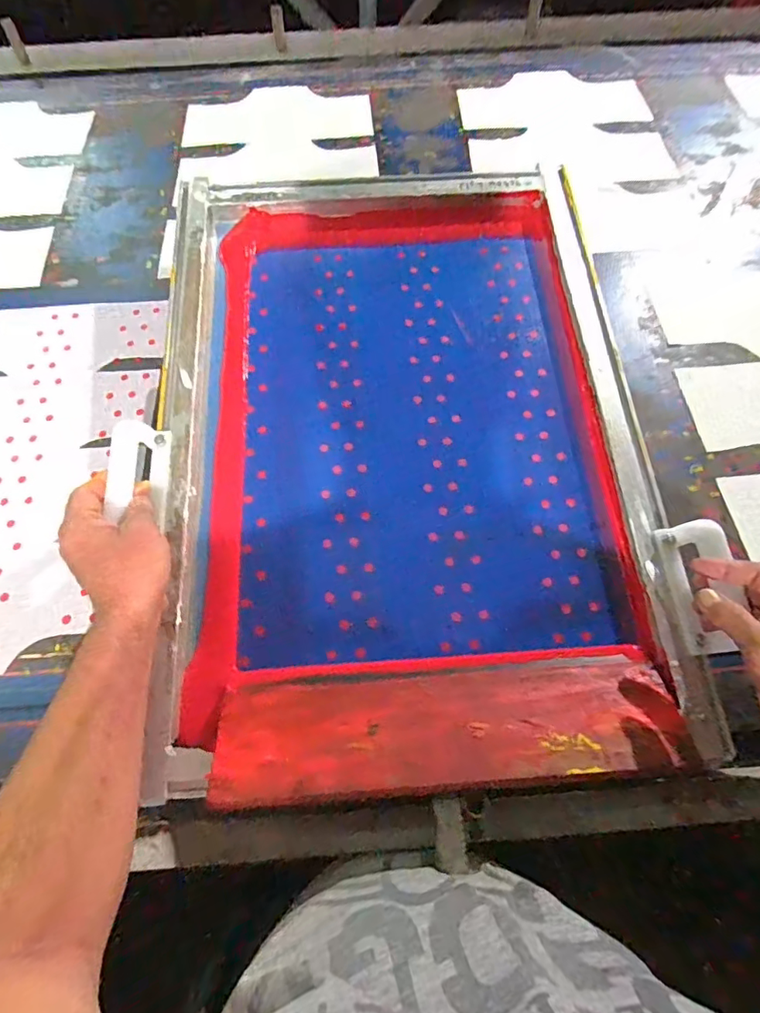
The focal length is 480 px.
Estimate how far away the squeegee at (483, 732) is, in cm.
42.6
